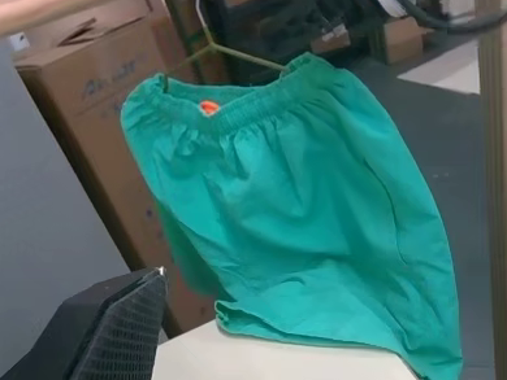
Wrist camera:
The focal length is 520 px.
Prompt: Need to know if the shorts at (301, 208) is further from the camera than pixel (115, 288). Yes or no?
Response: Yes.

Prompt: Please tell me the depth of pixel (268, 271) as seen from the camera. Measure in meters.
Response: 0.510 meters.

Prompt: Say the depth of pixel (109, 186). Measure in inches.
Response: 34.9 inches.

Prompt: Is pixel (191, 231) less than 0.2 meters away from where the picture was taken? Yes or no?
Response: No.

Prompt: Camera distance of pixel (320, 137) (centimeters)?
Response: 47.6 centimeters.

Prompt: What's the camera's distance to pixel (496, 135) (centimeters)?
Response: 69.2 centimeters.

